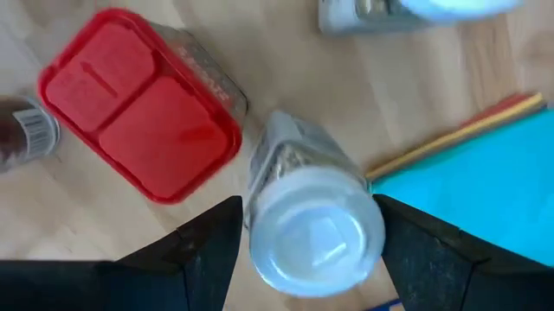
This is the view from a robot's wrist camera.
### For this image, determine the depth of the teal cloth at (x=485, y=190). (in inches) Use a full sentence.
Measured from the camera, the teal cloth at (x=485, y=190) is 7.6 inches away.

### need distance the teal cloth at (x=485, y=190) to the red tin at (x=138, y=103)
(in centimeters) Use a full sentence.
A string stretched from the teal cloth at (x=485, y=190) to the red tin at (x=138, y=103) would measure 21.9 centimeters.

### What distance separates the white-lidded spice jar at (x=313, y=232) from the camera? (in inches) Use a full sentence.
Relative to the camera, the white-lidded spice jar at (x=313, y=232) sits at a depth of 3.5 inches.

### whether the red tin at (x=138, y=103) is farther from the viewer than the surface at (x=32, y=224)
No

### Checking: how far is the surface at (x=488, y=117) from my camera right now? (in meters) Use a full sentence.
The distance between the lens and the surface at (x=488, y=117) is 0.188 meters.

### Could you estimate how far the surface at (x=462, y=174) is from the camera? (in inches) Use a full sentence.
The z-distance from the camera to the surface at (x=462, y=174) is 7.4 inches.

